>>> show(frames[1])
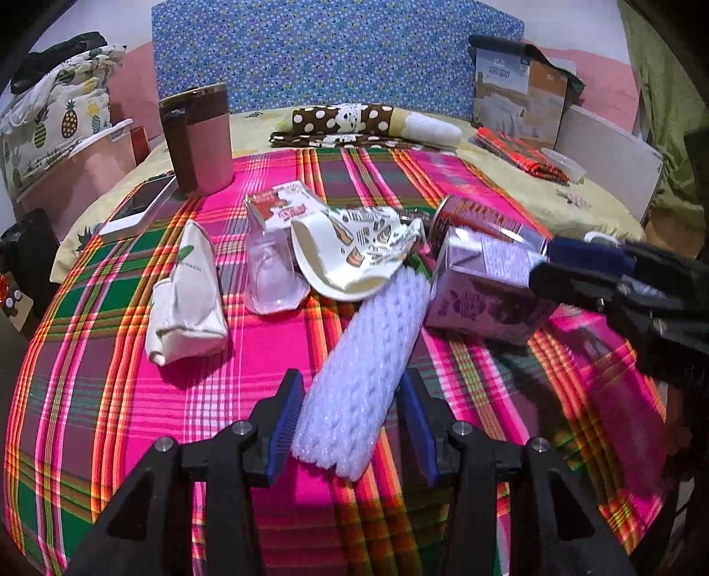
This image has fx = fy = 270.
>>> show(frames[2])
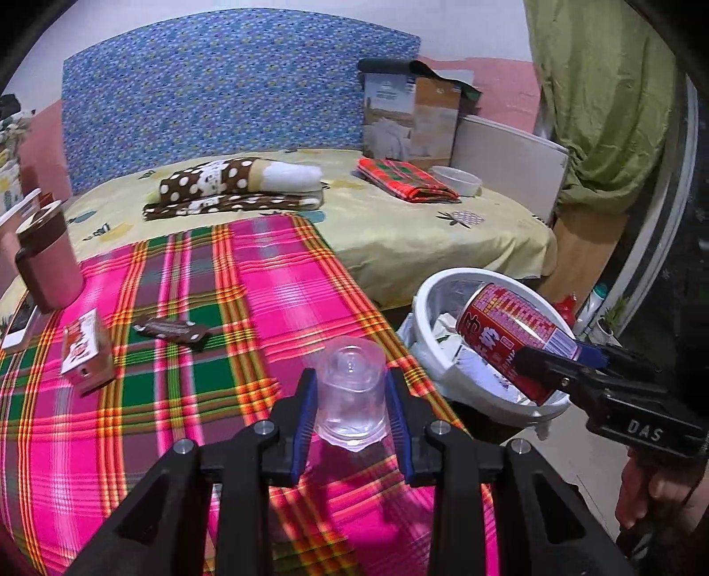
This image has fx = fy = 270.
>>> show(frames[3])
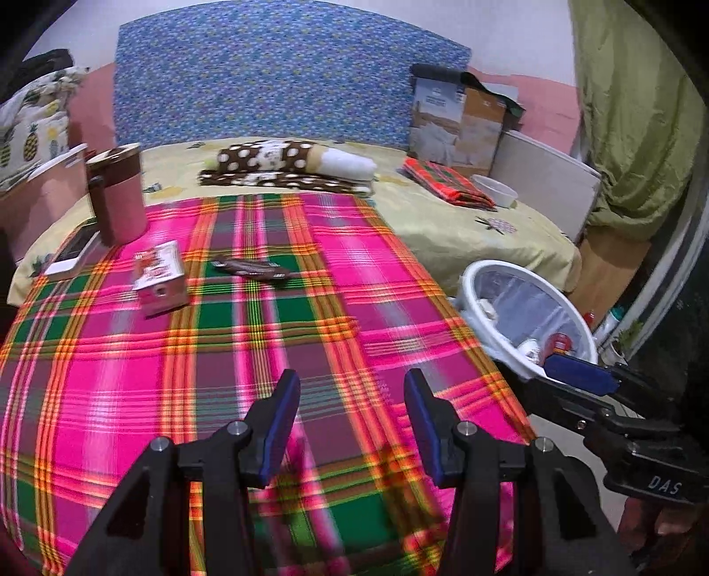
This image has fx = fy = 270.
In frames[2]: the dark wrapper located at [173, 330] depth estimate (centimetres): 22.2
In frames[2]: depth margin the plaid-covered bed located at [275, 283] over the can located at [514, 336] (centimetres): 15.9
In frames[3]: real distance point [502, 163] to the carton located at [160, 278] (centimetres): 153.6
